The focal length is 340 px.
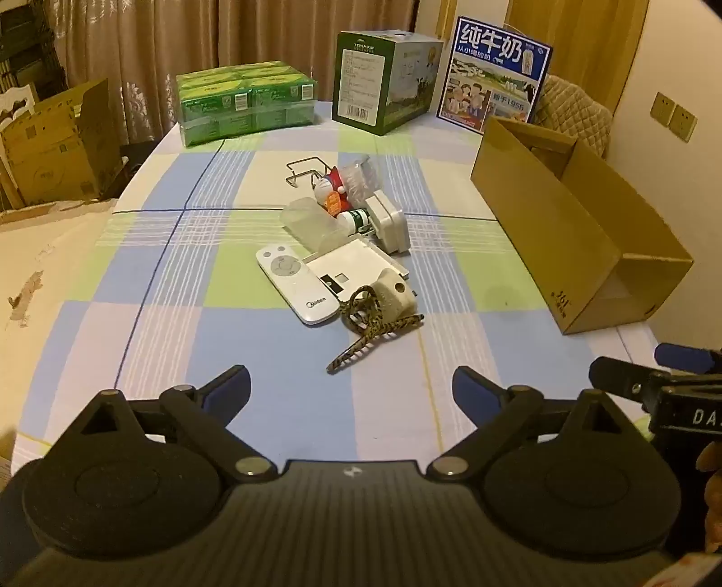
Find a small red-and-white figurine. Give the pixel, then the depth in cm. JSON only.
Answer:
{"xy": [333, 192], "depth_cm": 41.6}

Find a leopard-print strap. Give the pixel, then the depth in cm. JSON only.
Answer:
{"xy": [361, 347], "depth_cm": 30.1}

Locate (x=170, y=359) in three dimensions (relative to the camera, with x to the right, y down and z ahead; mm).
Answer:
(-170, 67, 278)

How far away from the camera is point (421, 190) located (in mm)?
514

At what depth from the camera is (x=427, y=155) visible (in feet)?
1.98

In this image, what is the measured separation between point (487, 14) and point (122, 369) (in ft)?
3.57

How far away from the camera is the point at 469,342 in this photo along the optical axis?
1.081 ft

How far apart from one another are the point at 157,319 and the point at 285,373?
149mm

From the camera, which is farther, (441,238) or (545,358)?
(441,238)

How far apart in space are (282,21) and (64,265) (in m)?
1.33

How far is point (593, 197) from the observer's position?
0.48m

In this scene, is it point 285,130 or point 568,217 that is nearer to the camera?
point 568,217

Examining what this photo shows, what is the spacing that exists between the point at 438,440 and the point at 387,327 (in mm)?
113

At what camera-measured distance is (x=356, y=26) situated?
1168mm

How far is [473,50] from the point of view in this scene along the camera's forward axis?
23.35 inches

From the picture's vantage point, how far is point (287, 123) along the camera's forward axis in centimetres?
60.9

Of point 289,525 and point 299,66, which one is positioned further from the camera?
point 299,66

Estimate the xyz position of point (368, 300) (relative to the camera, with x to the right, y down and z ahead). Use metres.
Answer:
(0.015, 0.012, 0.317)

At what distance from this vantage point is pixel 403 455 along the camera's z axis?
247mm
